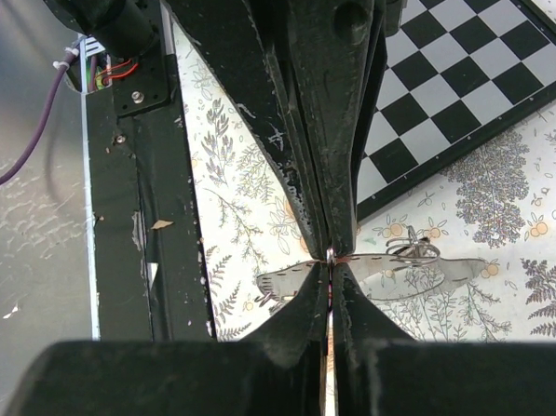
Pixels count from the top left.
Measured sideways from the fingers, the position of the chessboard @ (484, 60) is 0.151 m to the right.
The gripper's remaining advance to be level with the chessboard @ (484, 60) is 0.298 m.
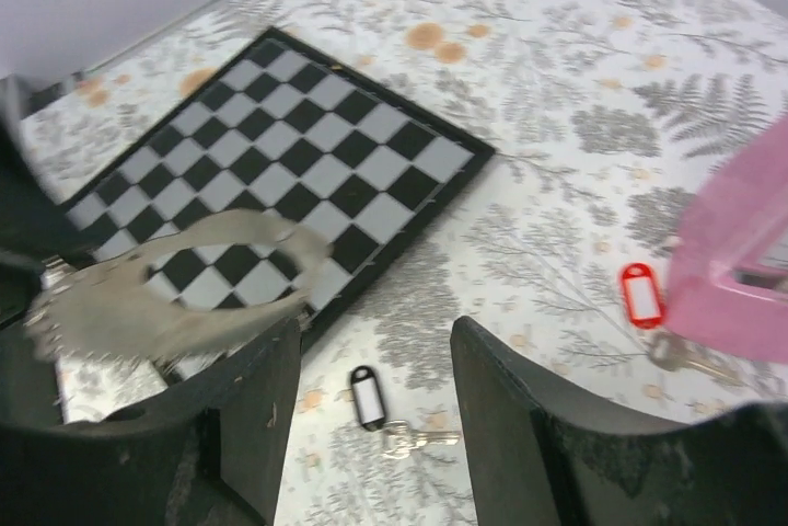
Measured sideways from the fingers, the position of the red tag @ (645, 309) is 0.183 m to the right.
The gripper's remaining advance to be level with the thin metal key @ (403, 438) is 0.037 m.
